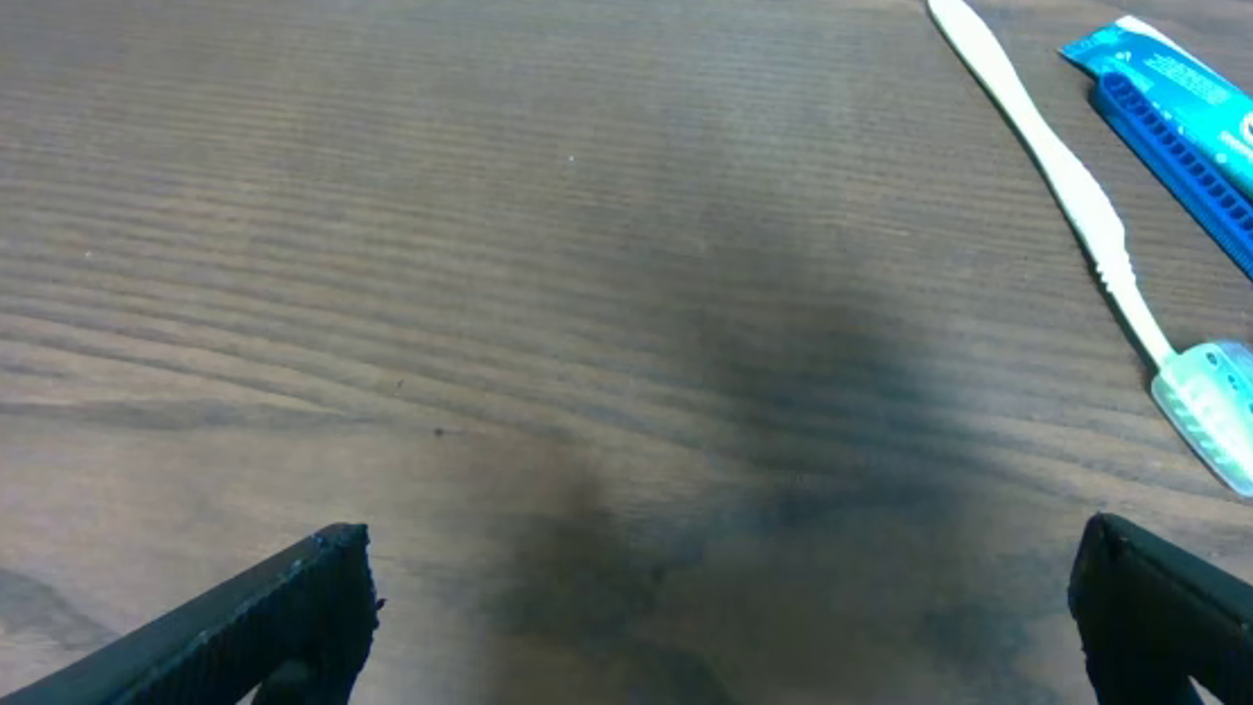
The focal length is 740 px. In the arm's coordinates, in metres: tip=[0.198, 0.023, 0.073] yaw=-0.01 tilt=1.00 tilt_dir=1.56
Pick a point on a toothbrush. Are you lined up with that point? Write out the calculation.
Toothbrush: pixel (1084, 209)
Where the gripper would land if it went straight down: (703, 637)
Offset right in the picture ≈ 0.114 m
Offset up in the picture ≈ 0.118 m
Picture right, in the arm's axes = (cos(yaw), sin(yaw)) = (cos(-0.01), sin(-0.01)) = (1.000, -0.010)
Picture up, in the arm's axes = (-sin(yaw), cos(yaw)) = (0.010, 1.000)
Move = offset right · picture right + offset up · picture up = 0.114 · (1.000, -0.010) + 0.118 · (0.010, 1.000) = (0.115, 0.117) m
Goal = tip + move = (0.198, 0.023) + (0.115, 0.117) = (0.313, 0.140) m
Length of the move = √(0.115² + 0.117²) = 0.164 m
Lined up (within 0.02 m)? 0.164 ≥ 0.02, so no
